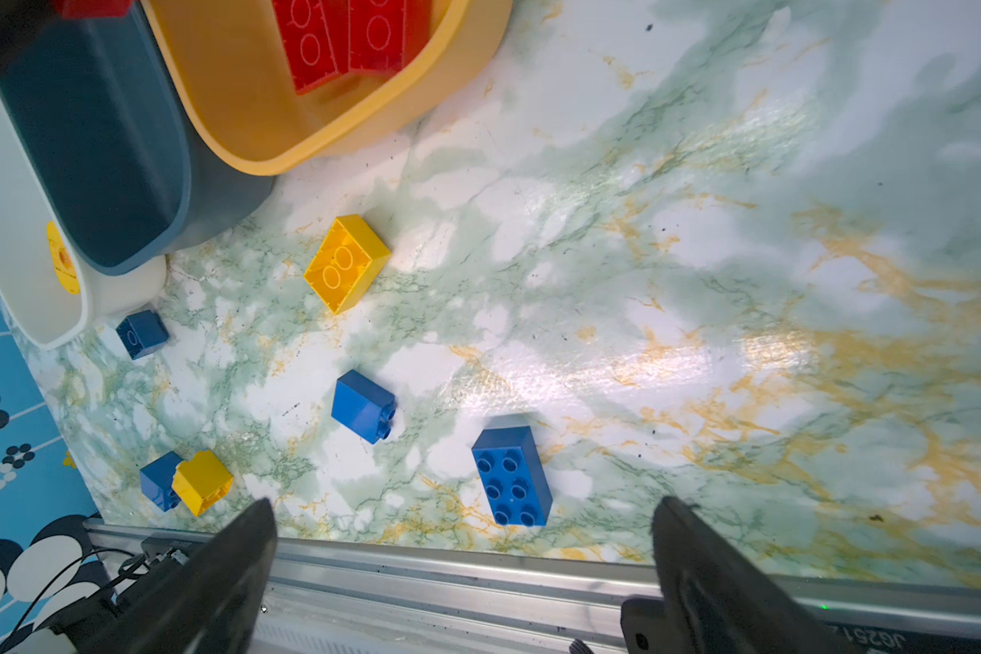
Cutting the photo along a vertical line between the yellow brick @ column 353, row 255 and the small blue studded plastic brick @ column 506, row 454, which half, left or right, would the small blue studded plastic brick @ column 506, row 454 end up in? right
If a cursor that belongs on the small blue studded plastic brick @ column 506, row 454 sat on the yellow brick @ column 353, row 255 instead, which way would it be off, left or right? left
